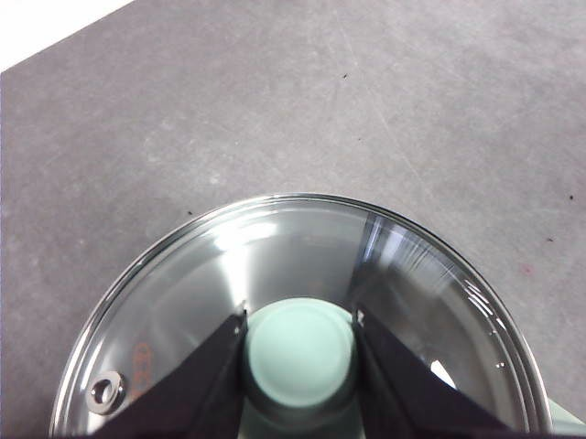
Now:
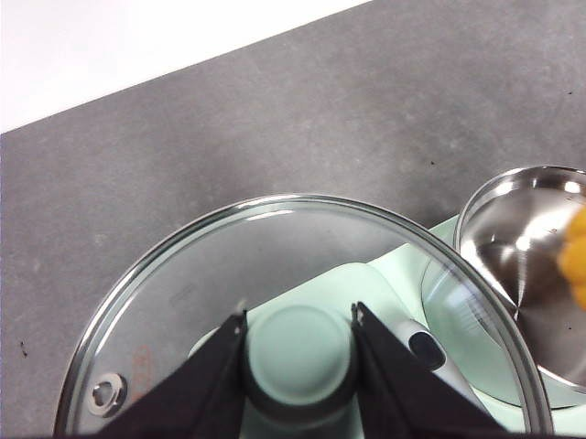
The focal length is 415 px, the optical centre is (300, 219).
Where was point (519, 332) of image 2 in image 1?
moved
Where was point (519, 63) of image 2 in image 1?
[281, 56]
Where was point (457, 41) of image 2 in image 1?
[204, 48]
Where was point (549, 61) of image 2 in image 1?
[315, 45]
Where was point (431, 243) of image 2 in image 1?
moved
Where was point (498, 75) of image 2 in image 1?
[258, 76]
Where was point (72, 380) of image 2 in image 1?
moved
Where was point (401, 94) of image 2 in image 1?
[139, 131]
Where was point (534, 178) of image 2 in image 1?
moved
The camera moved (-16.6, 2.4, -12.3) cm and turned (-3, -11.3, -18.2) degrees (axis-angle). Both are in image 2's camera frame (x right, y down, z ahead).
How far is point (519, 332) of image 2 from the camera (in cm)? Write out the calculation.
Same point in image 1: it moved, so can't triangulate
Depth by eye ≈ 14.8 cm
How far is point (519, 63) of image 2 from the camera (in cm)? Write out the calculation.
Same point in image 1: (281, 56)
Lens distortion: small
Without the rotation = (281, 56) rotated by (3, 11.3, 18.2) degrees = (421, 42)
Disparity in x = 421 − 519 = -98 px
Pixels from centre = 421 − 300 = 121 px
Depth = (focal length × move right − pixels from centre × move ahead) / disparity = (415 × (-16.6) − 121 × (-12.3)) / (-98) = (-6889 − (-1488.3)) / (-98) = -5400.7 / (-98) = 55.1 cm
